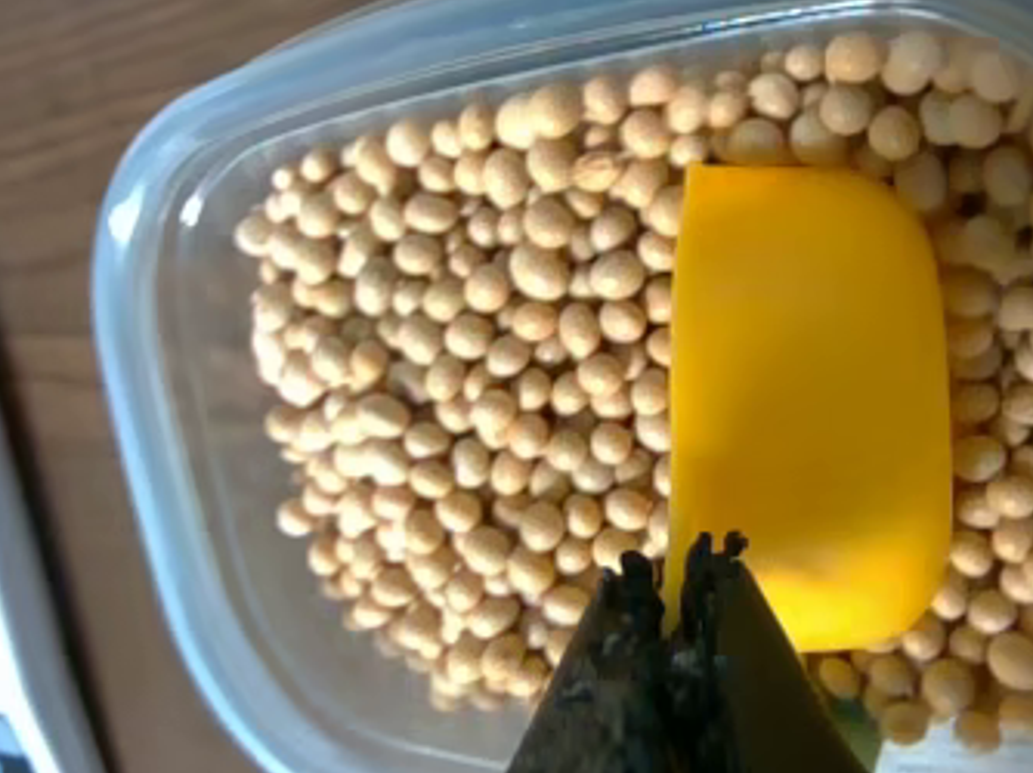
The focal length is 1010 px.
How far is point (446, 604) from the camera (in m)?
0.158
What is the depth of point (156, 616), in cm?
29.1
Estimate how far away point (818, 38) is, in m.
0.114
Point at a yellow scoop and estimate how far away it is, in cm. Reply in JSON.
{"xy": [808, 292], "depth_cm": 11.2}
